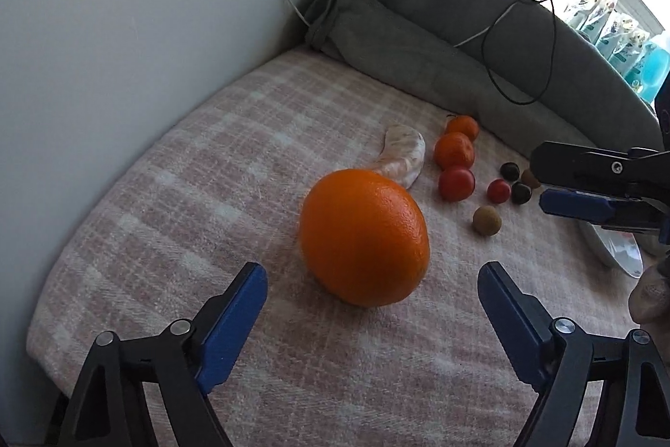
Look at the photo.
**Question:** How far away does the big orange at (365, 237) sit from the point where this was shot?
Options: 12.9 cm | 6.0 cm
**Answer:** 12.9 cm

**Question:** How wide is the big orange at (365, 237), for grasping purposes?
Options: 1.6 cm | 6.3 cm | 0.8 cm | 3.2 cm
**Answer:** 6.3 cm

